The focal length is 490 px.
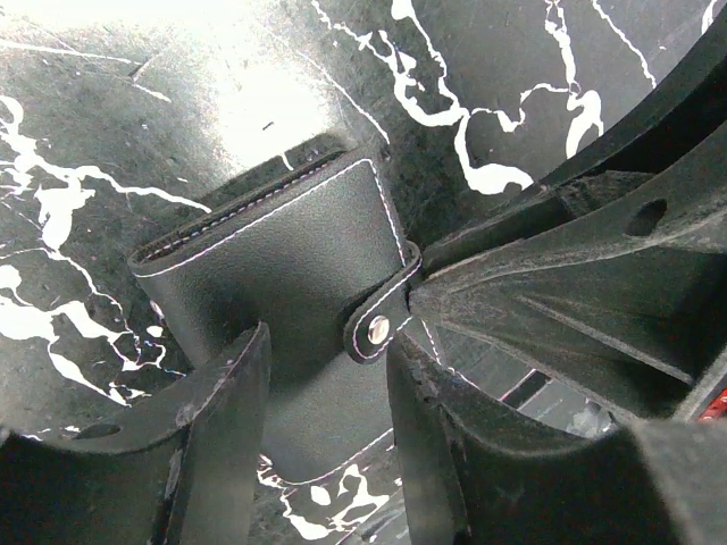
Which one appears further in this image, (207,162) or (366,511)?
(366,511)

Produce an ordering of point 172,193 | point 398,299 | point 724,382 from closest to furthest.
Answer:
1. point 724,382
2. point 172,193
3. point 398,299

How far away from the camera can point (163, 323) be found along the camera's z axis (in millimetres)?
149

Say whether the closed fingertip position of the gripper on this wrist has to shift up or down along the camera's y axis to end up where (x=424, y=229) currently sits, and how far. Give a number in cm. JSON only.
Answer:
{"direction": "up", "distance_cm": 3.5}

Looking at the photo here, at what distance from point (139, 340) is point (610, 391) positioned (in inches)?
5.43

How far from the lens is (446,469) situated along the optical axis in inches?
2.70

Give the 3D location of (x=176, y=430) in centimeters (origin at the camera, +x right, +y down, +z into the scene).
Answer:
(-2.8, 2.4, 7.2)

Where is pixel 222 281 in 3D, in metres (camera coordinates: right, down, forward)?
(-0.040, 0.002, 0.136)

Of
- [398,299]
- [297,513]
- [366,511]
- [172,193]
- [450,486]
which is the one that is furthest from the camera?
[366,511]

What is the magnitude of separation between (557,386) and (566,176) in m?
0.158

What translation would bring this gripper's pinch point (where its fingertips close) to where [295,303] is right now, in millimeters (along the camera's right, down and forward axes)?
(-9, -10, 0)

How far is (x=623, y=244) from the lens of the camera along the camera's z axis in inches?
4.15

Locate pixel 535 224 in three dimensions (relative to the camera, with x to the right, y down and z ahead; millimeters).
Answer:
(50, -14, 147)

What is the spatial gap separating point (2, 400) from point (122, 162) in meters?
0.078

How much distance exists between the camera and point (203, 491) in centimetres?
7.3

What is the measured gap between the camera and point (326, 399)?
0.168 metres

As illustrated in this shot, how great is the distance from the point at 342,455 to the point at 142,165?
12.2cm

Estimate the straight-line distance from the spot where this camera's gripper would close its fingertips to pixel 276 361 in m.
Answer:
0.018

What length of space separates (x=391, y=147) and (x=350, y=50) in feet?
0.107

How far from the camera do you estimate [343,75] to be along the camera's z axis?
0.477 feet

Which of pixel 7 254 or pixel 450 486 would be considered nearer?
pixel 450 486

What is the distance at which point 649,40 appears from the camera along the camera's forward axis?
0.641ft

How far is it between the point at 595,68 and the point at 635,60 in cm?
2.1

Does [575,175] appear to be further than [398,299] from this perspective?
No

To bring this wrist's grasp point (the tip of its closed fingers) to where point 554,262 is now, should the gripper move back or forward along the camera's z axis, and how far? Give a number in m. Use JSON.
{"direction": "back", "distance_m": 0.028}

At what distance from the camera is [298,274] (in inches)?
5.75

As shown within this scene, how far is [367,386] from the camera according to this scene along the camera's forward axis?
17.5cm
